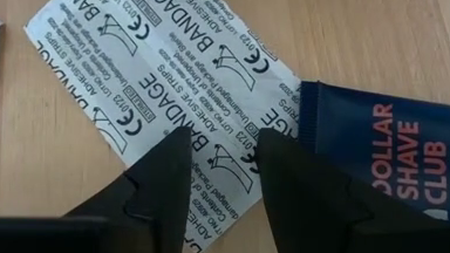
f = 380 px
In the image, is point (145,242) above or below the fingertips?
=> Below.
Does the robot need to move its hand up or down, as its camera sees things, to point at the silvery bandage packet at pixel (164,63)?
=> Up.
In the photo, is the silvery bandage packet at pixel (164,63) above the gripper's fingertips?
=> Yes.
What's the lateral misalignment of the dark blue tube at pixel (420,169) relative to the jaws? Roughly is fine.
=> 0.05 metres right.
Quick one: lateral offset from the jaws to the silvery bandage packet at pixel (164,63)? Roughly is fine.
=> 0.02 metres left.
